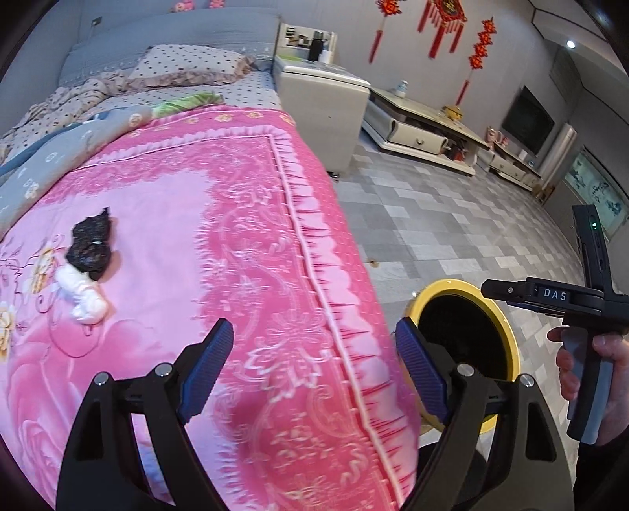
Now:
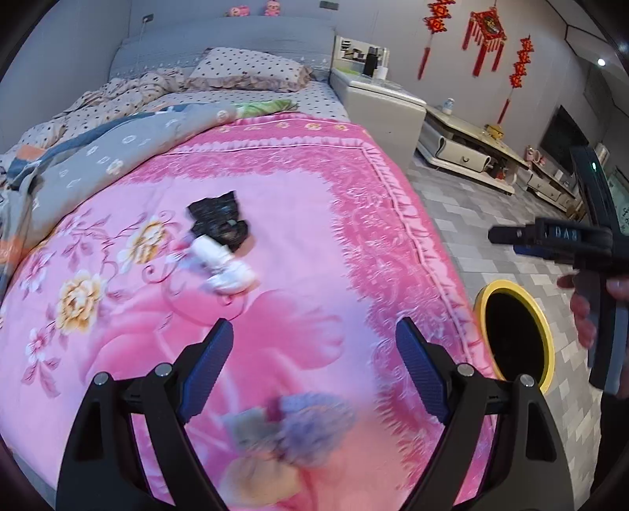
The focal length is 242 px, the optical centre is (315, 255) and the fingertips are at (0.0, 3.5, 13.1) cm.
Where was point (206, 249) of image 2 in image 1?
[66, 278]
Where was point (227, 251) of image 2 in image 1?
[85, 279]
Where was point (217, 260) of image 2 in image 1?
[74, 289]
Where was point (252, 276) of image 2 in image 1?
[103, 305]
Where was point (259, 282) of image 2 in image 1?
[115, 310]
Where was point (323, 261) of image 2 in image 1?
[177, 282]
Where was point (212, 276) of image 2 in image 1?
[76, 306]
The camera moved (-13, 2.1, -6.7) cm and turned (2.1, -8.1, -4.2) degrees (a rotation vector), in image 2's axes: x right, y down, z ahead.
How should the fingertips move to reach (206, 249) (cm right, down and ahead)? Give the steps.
Match in image 1: (66, 278)
Lens distortion: too large to triangulate
Depth by eye ≈ 26.7 cm
Right of the camera ≈ -13.0 cm
Down from the camera ≈ -0.7 cm
Offset = (right, down, depth) - fingertips = (-13.0, -0.7, 26.7) - (0.0, 3.5, 13.1) = (-13.0, -4.2, 13.6) cm
Would the fingertips close on that exact spot? no
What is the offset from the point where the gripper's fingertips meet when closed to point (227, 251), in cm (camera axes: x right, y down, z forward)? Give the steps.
Match in image 1: (85, 279)
Lens distortion: too large to triangulate
Depth by eye ≈ 28.6 cm
Right of the camera ≈ -10.9 cm
Down from the camera ≈ -0.4 cm
Offset = (right, down, depth) - fingertips = (-10.9, -0.4, 28.6) - (0.0, 3.5, 13.1) = (-10.9, -3.9, 15.5) cm
Would the fingertips close on that exact spot? no
